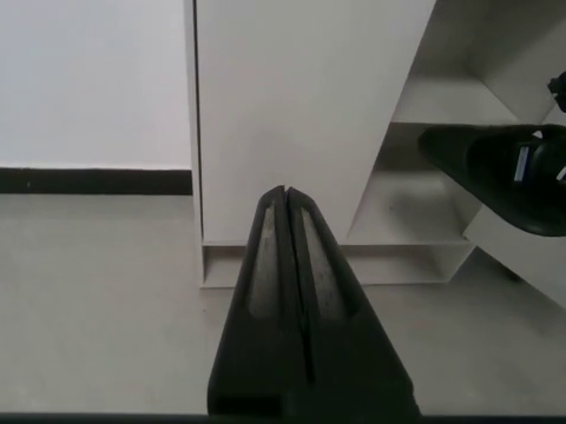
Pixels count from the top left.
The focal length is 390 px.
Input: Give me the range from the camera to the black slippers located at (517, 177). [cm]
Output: About 44.0 centimeters.
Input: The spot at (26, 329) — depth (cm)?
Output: Depth: 64.9 centimeters.
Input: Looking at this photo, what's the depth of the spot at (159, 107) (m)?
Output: 0.743 meters.
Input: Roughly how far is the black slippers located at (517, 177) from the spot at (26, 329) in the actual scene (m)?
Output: approx 0.792 meters
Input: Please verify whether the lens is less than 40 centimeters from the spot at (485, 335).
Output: no
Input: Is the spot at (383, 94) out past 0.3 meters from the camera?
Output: yes
